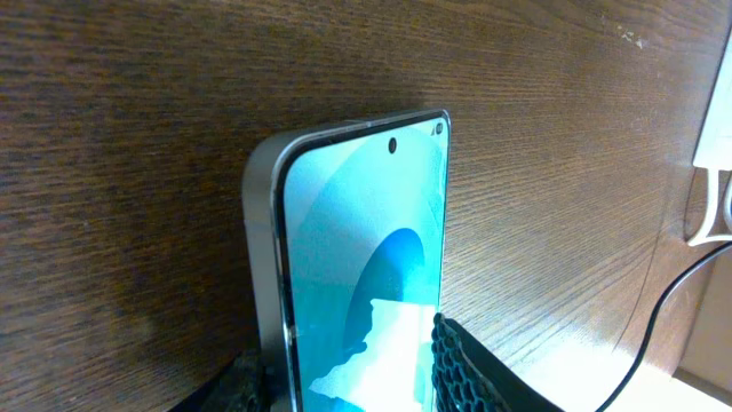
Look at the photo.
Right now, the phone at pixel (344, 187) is four centimetres from the gripper tips.
